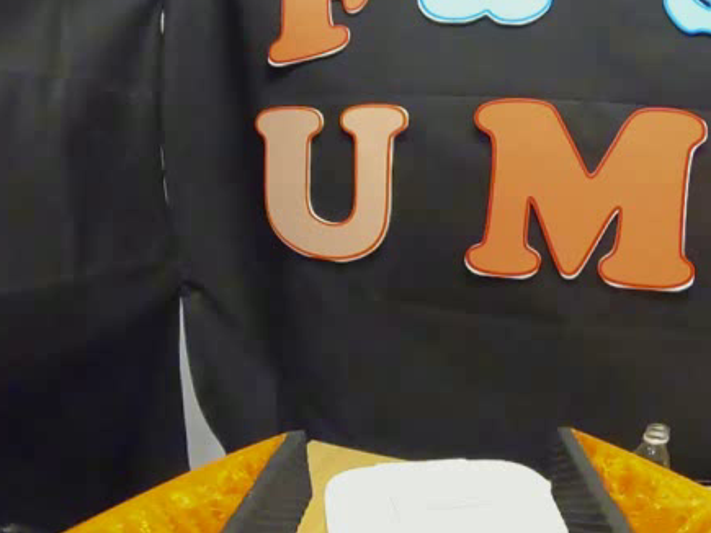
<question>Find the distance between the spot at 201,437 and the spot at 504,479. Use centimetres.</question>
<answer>88.8 cm</answer>
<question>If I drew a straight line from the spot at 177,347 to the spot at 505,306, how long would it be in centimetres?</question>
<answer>71.3 cm</answer>
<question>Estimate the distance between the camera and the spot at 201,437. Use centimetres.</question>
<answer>116.9 cm</answer>
